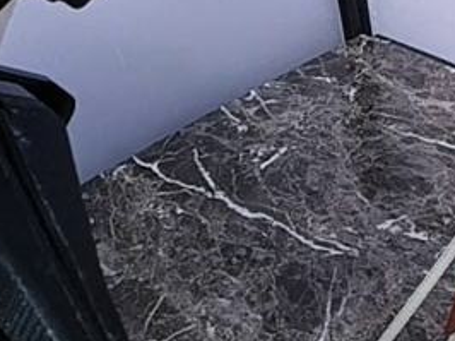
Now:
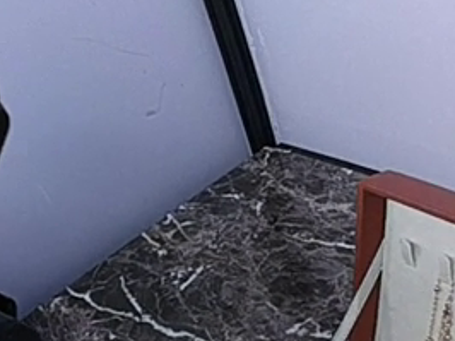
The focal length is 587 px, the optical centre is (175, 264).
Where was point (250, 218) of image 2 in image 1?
[342, 103]
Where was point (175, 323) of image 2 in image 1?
[252, 203]
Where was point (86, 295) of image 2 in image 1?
[154, 165]
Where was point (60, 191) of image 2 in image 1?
[136, 51]
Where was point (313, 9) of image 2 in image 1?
out of view
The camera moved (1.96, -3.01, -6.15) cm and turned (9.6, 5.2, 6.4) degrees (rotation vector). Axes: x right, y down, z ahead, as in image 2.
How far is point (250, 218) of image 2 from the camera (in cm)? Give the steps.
Same point in image 1: (342, 103)
Lens distortion: too large to triangulate
Depth ≈ 69.1 cm
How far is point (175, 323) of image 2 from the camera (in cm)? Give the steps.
Same point in image 1: (252, 203)
Lens distortion: small
With the camera's turn undone = (252, 203) rotated by (-9.6, -5.2, -6.4) degrees = (196, 296)
Shift in y = 296 - 323 = -27 px
Pixels from centre = 296 - 264 = 32 px
Depth = (focal length × move down - pixels from centre × move ahead) / shift = (587 × (-3.01) - 32 × (-6.15)) / (-27) = (-1766.87 - (-196.8)) / (-27) = -1570.07 / (-27) = 58.2 cm
